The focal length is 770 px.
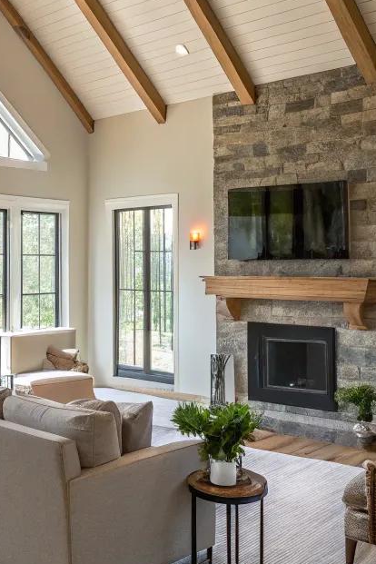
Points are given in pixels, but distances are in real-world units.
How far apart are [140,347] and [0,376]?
2.22 metres

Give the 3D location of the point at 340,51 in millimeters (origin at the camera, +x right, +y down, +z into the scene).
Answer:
(1416, -2175, 7264)

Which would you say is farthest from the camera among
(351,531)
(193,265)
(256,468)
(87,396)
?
(193,265)

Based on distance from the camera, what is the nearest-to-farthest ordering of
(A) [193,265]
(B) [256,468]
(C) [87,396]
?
(B) [256,468] → (C) [87,396] → (A) [193,265]

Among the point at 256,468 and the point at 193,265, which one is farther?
the point at 193,265

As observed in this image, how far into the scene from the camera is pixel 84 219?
9.71 metres

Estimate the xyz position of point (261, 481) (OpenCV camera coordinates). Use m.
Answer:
(0.32, 0.91, 3.80)

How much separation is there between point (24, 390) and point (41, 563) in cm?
343

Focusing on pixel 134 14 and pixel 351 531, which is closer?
pixel 351 531

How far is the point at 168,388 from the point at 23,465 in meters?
5.56

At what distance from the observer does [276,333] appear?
26.3 feet

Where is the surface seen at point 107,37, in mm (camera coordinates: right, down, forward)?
(-858, -2622, 8016)

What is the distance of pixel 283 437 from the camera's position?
7.52 meters

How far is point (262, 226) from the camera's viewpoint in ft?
26.0

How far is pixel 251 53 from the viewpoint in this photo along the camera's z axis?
7694mm

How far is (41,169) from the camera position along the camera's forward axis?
901 cm

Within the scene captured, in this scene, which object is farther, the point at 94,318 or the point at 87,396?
the point at 94,318

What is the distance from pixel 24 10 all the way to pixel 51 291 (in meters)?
3.38

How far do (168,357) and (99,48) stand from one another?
363 centimetres

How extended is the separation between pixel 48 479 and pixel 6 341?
4.14 m

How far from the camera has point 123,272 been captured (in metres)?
9.51

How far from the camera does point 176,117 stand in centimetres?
878

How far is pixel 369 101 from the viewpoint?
285 inches
